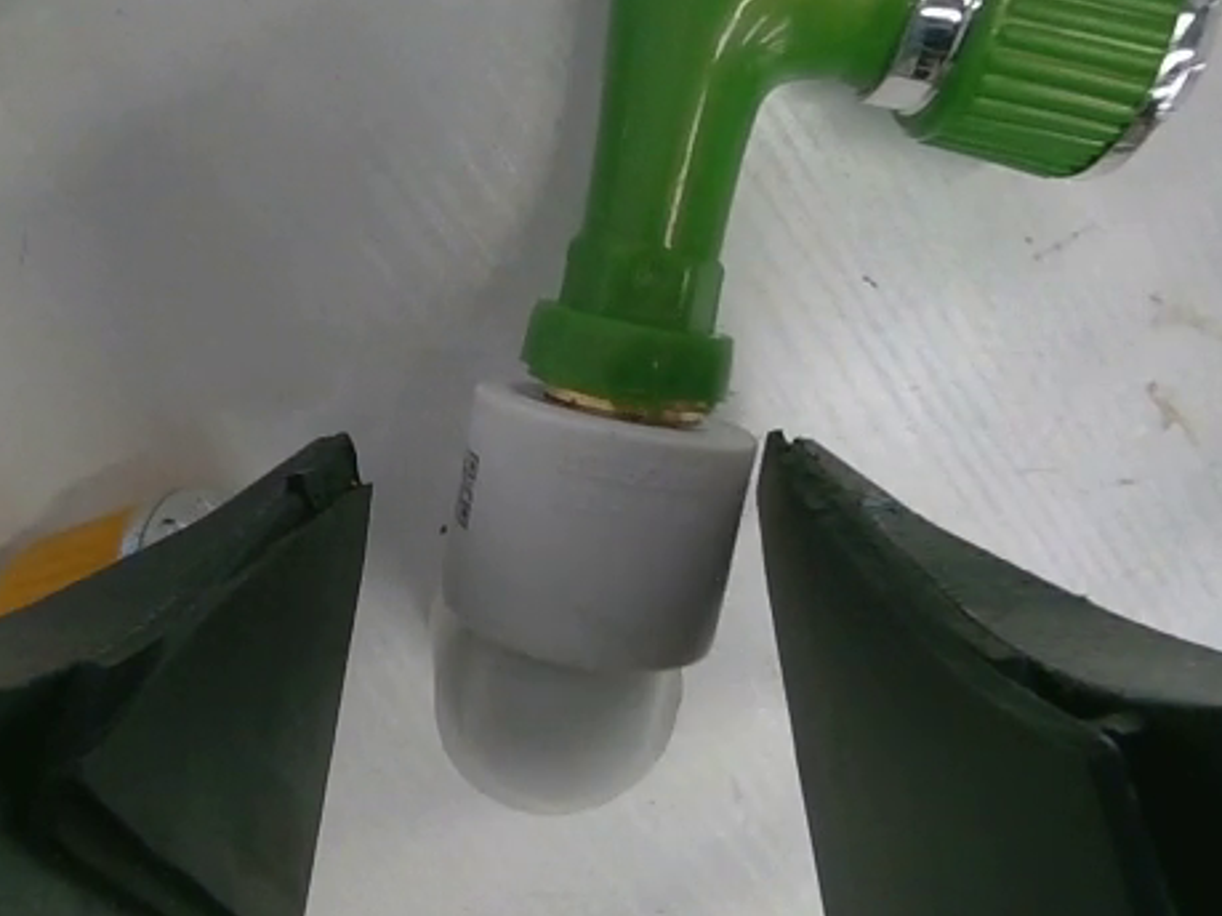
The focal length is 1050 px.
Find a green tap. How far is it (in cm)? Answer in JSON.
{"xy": [1023, 3], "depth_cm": 11.8}
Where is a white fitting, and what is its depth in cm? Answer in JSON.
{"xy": [589, 552], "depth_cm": 12.3}
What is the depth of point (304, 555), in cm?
11.7
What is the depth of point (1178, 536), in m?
0.176
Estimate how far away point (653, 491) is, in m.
0.122
